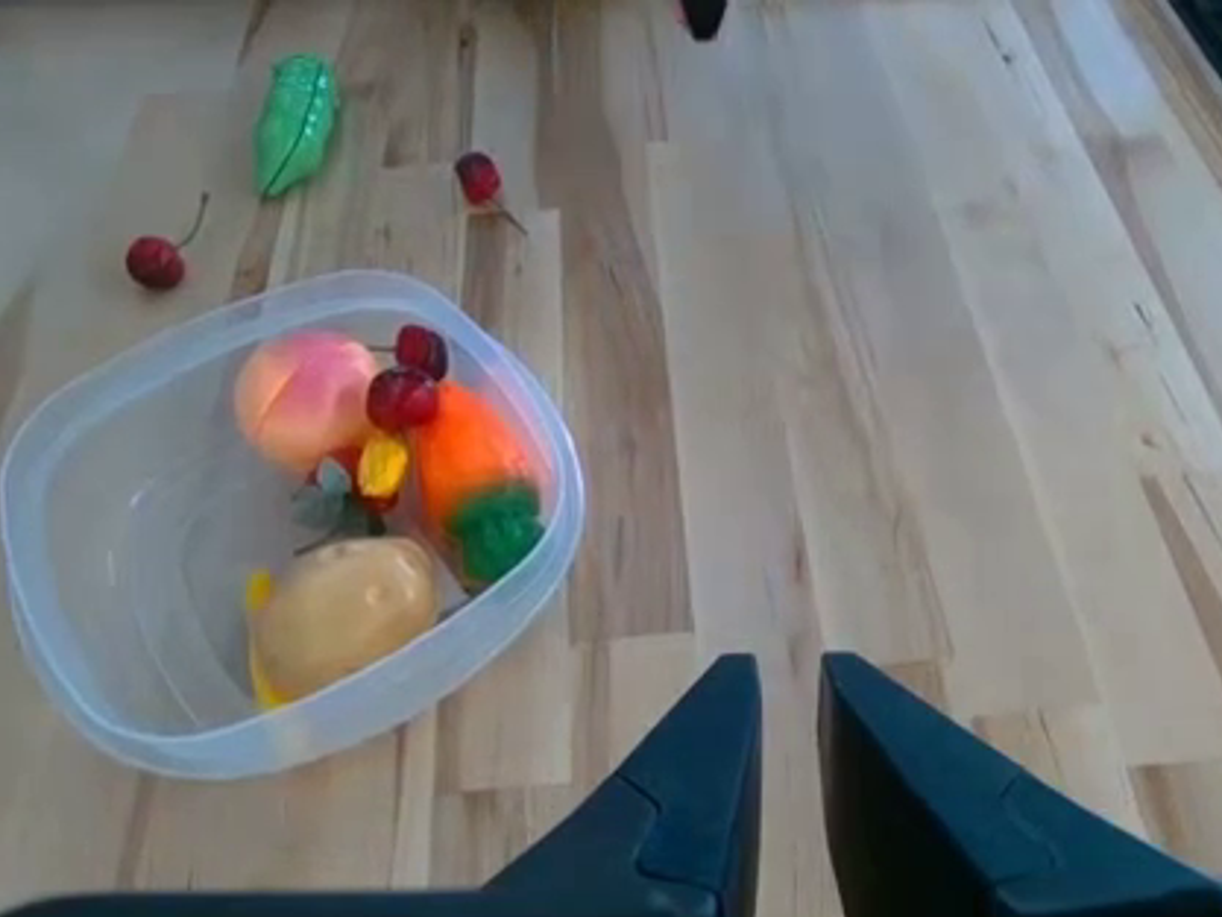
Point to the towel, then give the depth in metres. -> I don't see any towel in this image.
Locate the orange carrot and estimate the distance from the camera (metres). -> (467, 455), 0.327m
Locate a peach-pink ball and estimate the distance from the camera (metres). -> (303, 396), 0.331m
